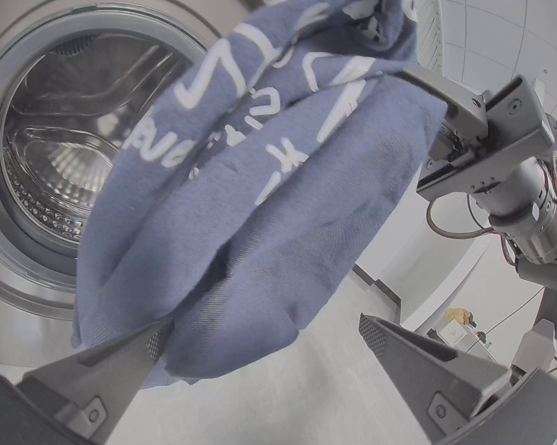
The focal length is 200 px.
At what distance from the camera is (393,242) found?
2.17 meters

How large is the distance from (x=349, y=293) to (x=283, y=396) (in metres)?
1.27

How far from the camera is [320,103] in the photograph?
0.07m

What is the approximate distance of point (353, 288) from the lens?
178.8 centimetres

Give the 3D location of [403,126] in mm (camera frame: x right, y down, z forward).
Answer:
(58, -43, 75)

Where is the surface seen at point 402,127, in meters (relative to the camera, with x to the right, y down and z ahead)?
(0.056, -0.042, 0.075)

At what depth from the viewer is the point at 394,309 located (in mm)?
1950

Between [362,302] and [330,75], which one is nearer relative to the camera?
[330,75]

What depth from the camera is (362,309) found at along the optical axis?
4.887 ft

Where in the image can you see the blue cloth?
(257, 181)

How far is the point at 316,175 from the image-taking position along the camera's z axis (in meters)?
0.07

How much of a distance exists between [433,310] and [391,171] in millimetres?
1904

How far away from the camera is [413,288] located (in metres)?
1.96

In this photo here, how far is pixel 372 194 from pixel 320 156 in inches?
1.31

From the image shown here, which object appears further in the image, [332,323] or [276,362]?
[332,323]

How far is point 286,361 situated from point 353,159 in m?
0.80

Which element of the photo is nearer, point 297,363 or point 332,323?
point 297,363

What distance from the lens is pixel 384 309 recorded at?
1.79 meters
